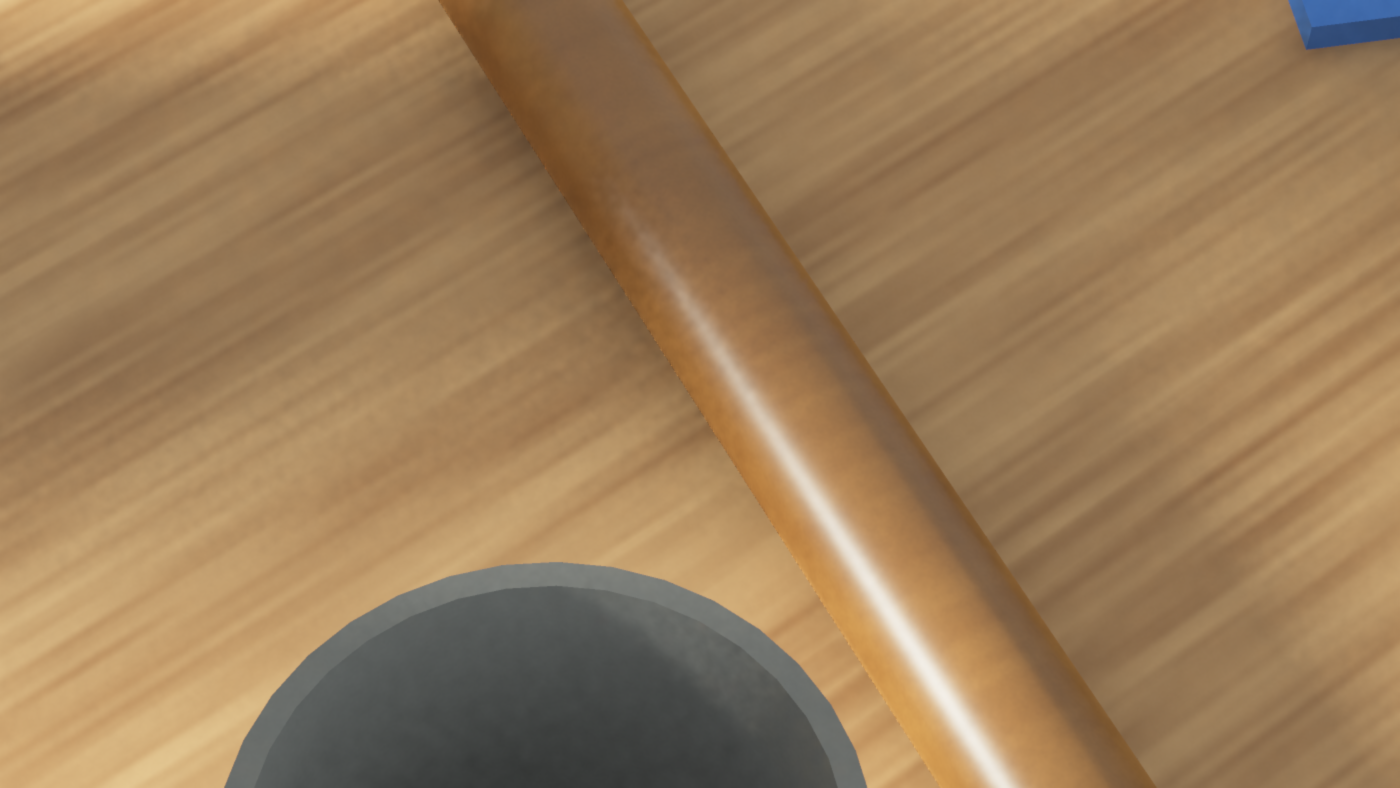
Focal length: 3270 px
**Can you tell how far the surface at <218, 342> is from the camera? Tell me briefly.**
Roughly 0.507 m.

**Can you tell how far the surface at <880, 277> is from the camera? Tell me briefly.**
Roughly 0.515 m.

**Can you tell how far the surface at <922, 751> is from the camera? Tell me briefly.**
Roughly 0.453 m.

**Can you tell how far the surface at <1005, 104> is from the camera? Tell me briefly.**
Roughly 0.535 m.

